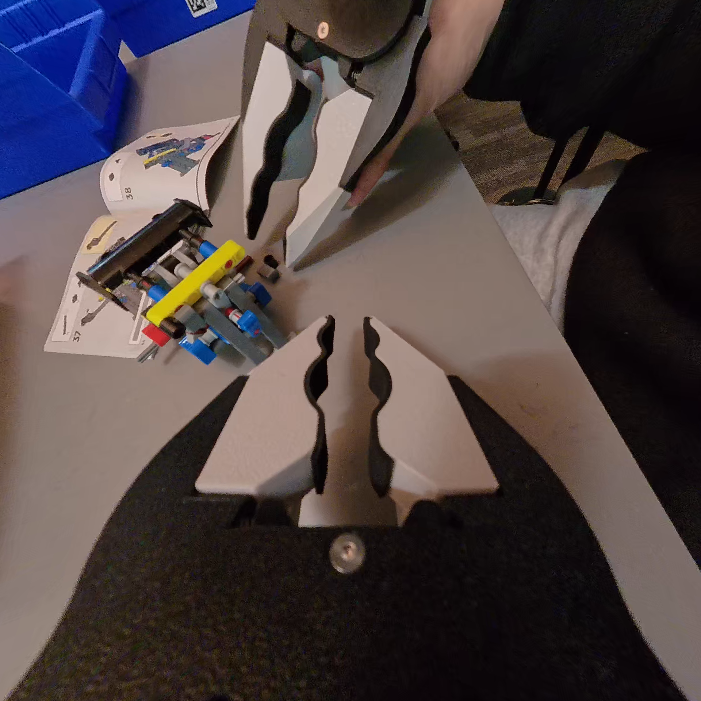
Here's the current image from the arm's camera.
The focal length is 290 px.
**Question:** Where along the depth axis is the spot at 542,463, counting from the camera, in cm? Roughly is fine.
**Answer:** Approximately 7 cm

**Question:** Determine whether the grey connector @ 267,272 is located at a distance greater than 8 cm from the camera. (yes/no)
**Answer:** Yes

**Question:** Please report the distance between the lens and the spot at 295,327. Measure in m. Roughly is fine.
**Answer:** Approximately 0.19 m

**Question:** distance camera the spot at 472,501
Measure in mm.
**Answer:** Approximately 62 mm

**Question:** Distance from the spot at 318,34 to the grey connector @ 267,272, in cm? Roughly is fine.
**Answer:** Approximately 12 cm

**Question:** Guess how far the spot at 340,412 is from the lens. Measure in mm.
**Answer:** Approximately 165 mm

